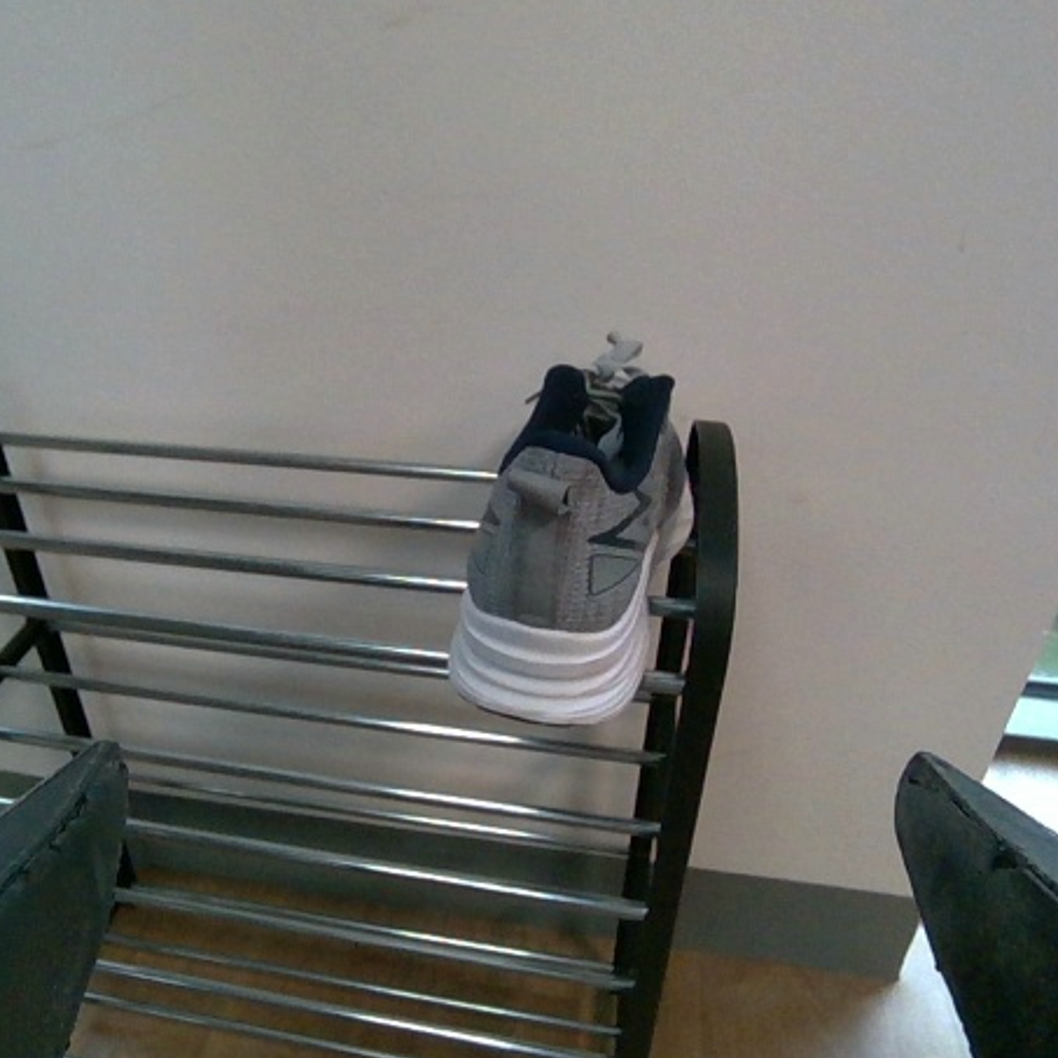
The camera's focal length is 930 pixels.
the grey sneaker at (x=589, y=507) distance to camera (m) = 0.34
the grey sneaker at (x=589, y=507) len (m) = 0.15
